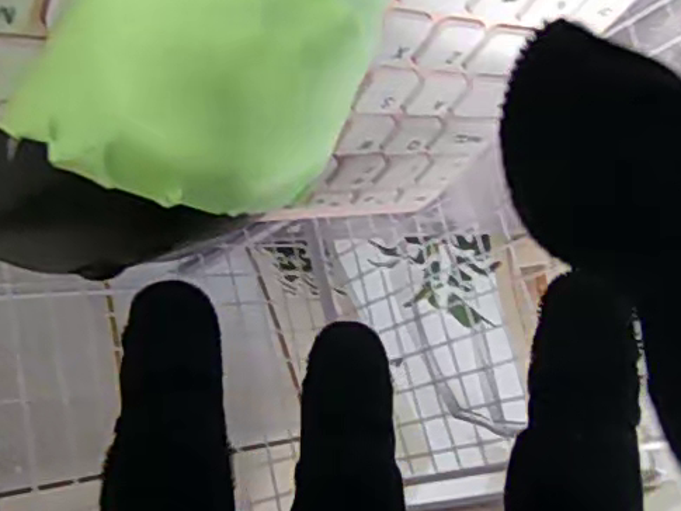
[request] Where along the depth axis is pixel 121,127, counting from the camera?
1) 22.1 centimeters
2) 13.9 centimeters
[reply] 2
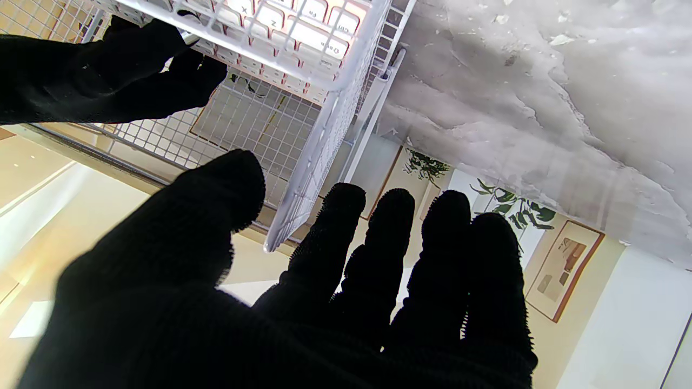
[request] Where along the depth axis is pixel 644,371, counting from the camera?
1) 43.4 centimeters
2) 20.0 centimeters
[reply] 1
